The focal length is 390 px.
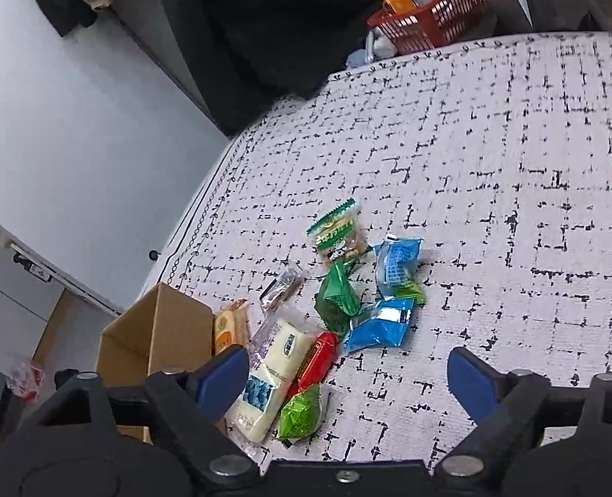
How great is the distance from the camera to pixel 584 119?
28.9cm

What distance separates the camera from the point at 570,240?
0.249 m

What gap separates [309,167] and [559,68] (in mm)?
337

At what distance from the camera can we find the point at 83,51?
1.242 meters

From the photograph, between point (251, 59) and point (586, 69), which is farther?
point (251, 59)

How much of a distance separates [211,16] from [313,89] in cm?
21.7

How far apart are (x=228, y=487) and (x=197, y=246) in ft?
1.910

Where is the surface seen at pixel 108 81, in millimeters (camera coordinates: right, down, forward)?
(-802, -662, 1344)

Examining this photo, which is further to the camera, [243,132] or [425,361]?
[243,132]

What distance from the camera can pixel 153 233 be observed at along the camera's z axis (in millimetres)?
1549

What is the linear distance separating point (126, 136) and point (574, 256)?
157.3 centimetres

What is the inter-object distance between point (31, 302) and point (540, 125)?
8.946 ft

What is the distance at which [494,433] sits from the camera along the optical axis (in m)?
0.062

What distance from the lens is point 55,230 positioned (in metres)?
1.252

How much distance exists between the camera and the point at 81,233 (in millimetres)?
1330

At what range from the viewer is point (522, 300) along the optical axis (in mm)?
250

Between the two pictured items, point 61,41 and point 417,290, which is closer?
point 417,290

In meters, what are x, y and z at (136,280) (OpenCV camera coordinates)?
(-0.691, 0.127, 1.503)

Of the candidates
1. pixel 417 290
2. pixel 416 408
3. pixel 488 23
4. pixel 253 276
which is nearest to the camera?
pixel 416 408

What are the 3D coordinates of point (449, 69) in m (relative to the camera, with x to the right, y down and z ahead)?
(0.181, -0.234, 0.451)

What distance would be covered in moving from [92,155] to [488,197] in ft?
4.776

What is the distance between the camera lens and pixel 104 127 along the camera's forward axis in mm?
1362

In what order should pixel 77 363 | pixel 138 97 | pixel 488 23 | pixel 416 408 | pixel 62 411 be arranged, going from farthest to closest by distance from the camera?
1. pixel 77 363
2. pixel 138 97
3. pixel 488 23
4. pixel 416 408
5. pixel 62 411
